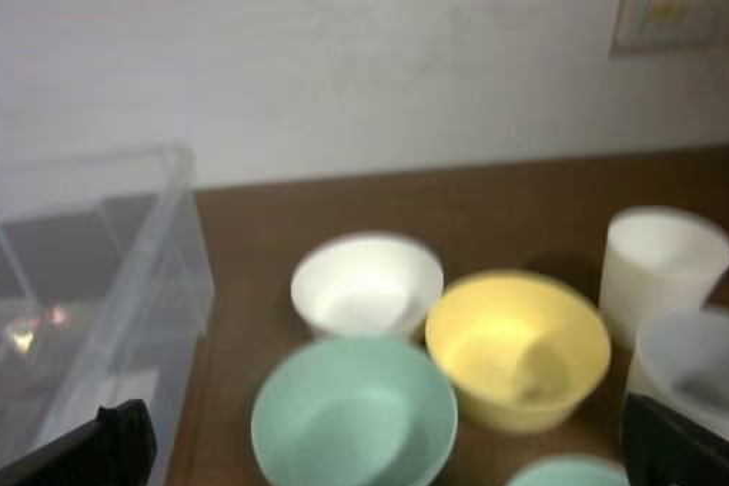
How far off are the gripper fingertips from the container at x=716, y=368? About 26.8 cm
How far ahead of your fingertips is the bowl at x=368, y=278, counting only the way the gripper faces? About 30.3 cm
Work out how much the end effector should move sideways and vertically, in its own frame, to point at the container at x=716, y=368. Right 20.0 cm, then down 10.1 cm
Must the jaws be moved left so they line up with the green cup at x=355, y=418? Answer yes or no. Yes
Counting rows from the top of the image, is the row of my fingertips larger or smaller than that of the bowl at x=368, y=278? Larger
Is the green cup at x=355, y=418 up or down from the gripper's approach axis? Down
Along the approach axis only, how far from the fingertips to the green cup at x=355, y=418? About 16.8 cm
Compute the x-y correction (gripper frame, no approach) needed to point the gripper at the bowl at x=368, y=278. Left 0.8 cm, then down 12.3 cm
